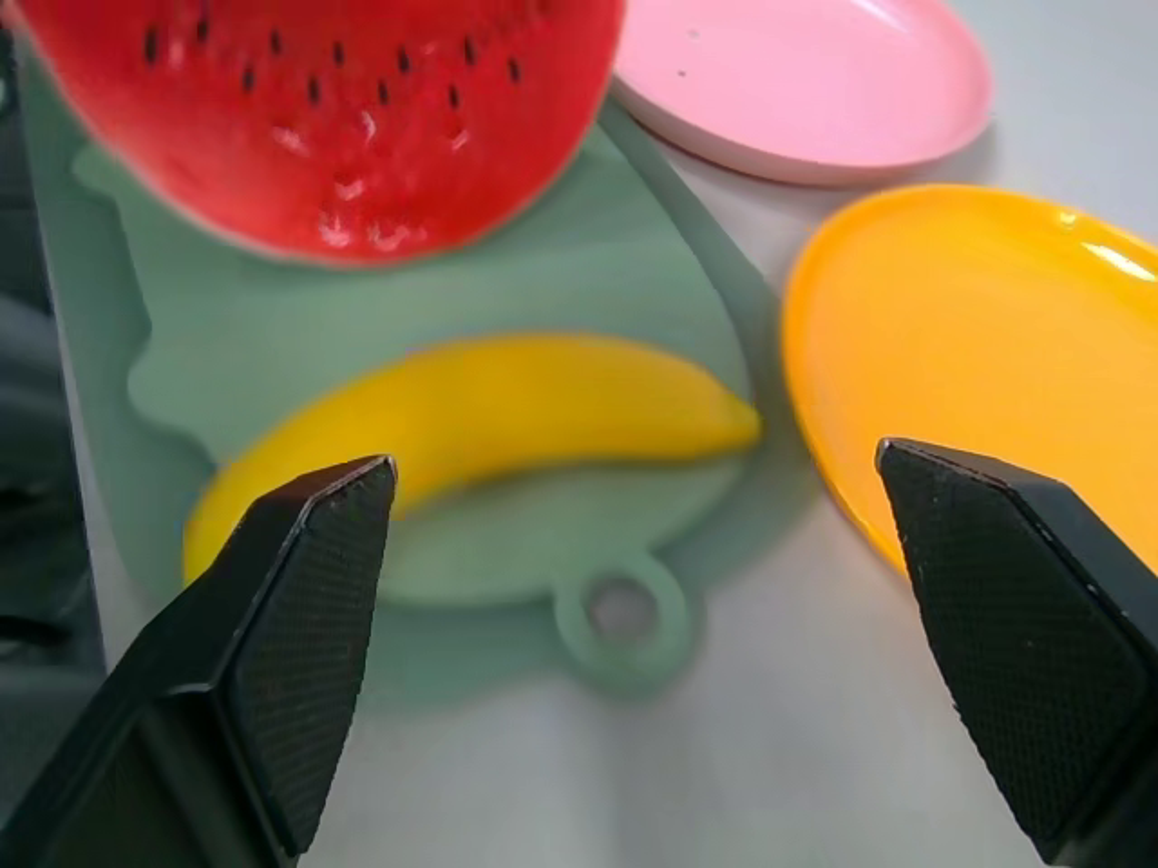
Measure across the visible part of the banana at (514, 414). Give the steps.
True size ≈ 12.8 cm
Opposite edges: (206, 489), (702, 369)
Apparent size = √((702 − 206)² + (489 − 369)²) = 510 px
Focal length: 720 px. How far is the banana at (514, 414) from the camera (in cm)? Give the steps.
Depth = focal length × true size / apparent size = 720 × 12.8 / 510 = 18.1 cm
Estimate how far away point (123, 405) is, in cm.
19.0
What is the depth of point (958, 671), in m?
0.083
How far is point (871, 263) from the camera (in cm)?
25.6
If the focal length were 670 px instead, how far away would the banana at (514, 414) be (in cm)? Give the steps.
Depth = focal length × true size / apparent size = 670 × 12.8 / 510 = 16.8 cm
